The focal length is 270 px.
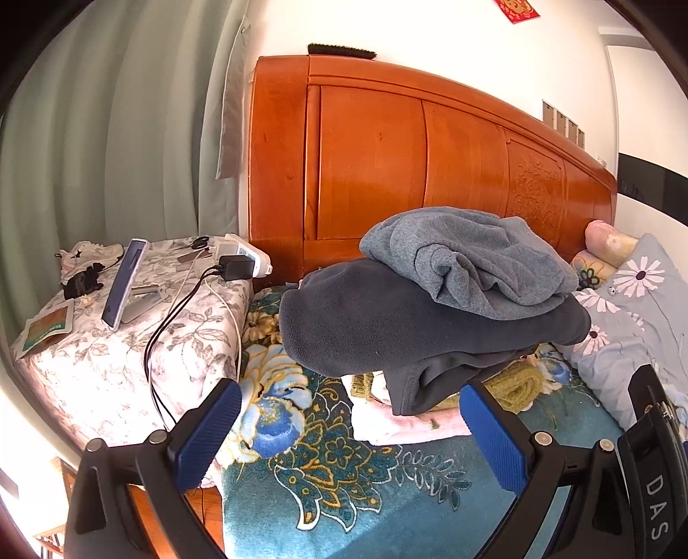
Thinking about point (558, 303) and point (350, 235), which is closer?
point (558, 303)

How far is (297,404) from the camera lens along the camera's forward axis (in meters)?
0.343

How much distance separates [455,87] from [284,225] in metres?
0.620

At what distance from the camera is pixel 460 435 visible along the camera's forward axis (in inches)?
12.27

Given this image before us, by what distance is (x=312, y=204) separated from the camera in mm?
574

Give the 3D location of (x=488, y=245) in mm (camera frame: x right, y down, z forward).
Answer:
(152, -62, 254)

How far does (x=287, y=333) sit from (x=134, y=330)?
12.30 inches

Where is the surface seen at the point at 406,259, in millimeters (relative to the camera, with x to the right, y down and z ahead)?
(50, -37, 223)

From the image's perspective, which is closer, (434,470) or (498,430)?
(498,430)

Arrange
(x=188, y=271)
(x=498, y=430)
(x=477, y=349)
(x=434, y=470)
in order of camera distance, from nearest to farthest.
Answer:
(x=498, y=430)
(x=477, y=349)
(x=434, y=470)
(x=188, y=271)

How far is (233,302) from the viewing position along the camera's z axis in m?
0.421

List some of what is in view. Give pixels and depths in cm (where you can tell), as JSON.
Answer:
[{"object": "grey-blue garment", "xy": [468, 257]}, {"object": "dark grey fleece", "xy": [387, 326], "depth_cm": 21.2}, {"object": "nightstand", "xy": [118, 365]}, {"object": "orange wooden headboard", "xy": [409, 158], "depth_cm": 56.0}]

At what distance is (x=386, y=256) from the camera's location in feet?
0.917

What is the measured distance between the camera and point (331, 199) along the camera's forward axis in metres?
0.575

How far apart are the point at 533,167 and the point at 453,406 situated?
82.5cm

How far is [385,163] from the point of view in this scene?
0.555m

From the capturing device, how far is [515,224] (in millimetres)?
304

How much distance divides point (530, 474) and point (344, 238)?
0.622 m
